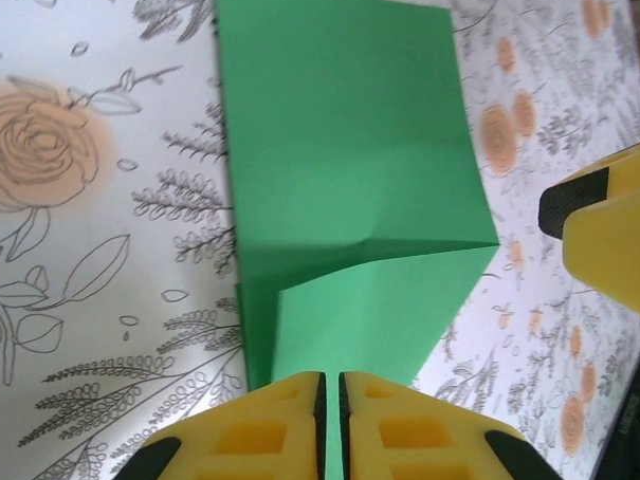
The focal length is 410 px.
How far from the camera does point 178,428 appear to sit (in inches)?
2.62

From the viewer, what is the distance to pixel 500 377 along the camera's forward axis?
0.729 feet

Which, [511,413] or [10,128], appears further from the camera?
[511,413]

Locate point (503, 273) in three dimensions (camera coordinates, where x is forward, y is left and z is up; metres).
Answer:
(0.229, -0.103, -0.019)

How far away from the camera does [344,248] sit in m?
0.147

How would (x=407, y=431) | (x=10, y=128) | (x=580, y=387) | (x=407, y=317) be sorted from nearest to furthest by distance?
(x=407, y=431), (x=10, y=128), (x=407, y=317), (x=580, y=387)

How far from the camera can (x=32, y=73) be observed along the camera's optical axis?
96 millimetres

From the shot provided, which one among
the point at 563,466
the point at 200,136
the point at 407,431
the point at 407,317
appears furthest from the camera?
the point at 563,466

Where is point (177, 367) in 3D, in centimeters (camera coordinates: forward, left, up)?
(11.4, 3.9, -3.5)

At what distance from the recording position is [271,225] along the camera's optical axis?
5.18 inches

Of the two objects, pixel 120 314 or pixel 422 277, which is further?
pixel 422 277

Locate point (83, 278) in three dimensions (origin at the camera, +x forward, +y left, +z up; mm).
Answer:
(101, 58, -9)

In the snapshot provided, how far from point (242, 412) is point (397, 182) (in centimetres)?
11.7

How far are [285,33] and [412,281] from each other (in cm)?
10.3

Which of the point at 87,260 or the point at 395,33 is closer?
the point at 87,260

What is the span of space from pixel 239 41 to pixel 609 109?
0.380 m

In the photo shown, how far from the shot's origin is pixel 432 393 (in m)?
0.183

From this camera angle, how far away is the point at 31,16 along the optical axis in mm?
96

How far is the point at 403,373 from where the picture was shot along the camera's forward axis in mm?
162

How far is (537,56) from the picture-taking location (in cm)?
27.5

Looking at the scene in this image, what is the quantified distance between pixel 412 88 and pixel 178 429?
0.161 meters

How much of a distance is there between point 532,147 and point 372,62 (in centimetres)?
15.2

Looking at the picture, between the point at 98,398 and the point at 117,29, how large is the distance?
95 millimetres
